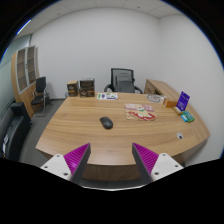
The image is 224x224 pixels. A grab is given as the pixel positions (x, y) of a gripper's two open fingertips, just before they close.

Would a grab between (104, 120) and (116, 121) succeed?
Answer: No

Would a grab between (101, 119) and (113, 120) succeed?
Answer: No

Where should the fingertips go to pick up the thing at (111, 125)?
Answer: [[100, 124], [113, 124]]

